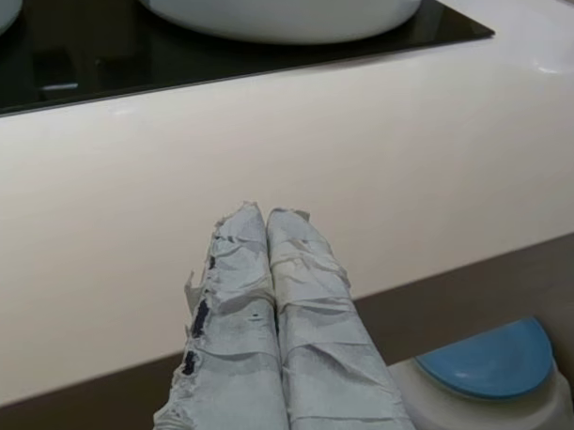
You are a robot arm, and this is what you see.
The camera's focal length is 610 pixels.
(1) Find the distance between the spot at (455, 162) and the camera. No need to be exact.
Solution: around 0.48m
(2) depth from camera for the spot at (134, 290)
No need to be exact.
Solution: around 0.34m
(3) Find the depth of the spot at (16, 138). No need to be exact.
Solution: around 0.44m
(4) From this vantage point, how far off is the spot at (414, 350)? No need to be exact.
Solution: around 0.43m
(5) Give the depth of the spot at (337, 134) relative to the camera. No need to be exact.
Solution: around 0.49m
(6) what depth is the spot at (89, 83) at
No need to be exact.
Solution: around 0.52m
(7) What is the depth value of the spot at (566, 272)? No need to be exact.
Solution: around 0.46m
